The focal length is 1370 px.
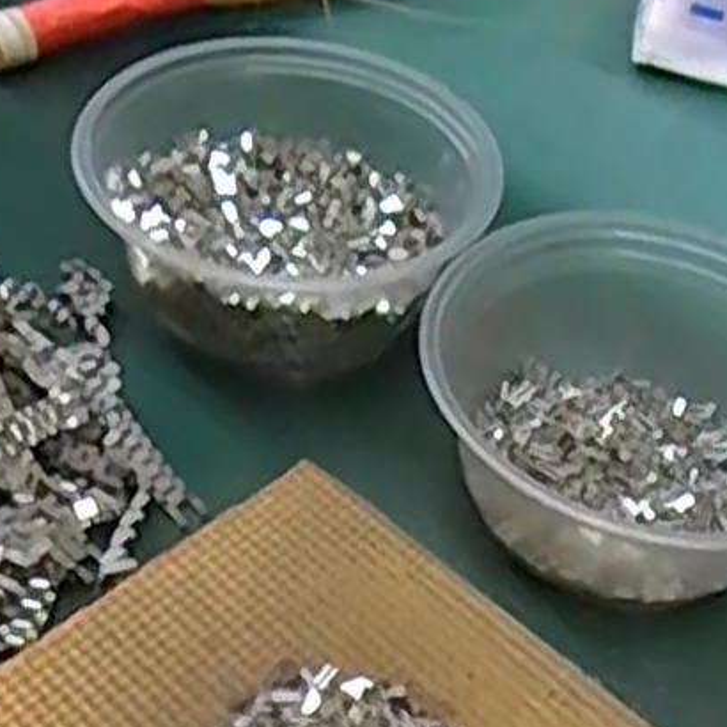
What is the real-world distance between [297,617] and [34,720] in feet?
0.243

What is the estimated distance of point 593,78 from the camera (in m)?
0.620

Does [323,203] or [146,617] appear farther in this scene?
[323,203]

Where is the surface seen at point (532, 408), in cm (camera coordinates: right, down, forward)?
(5.4, 1.4, 43.2)

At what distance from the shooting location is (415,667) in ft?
1.196

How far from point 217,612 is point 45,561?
49 mm

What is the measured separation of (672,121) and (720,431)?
0.215 meters

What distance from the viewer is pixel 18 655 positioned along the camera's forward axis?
35.5cm

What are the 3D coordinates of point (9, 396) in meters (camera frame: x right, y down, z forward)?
(-0.101, 0.009, 0.392)

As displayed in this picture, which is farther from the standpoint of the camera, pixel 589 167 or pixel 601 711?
pixel 589 167

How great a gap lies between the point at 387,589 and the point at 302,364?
0.298 ft

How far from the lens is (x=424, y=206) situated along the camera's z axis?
0.477m

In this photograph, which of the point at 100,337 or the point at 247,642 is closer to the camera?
the point at 247,642

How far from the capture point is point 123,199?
0.439m

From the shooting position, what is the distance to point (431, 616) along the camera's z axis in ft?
1.239

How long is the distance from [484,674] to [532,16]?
381 millimetres

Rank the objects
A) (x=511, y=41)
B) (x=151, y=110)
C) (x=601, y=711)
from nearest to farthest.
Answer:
(x=601, y=711), (x=151, y=110), (x=511, y=41)

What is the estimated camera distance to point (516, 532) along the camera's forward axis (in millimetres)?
395

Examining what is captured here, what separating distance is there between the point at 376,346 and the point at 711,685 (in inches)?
5.88

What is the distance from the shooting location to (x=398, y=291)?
1.418ft

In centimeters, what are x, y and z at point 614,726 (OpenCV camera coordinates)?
(6.6, 9.6, 35.8)

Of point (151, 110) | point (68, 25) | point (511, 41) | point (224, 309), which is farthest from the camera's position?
point (511, 41)

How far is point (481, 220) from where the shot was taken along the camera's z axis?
42.8 centimetres
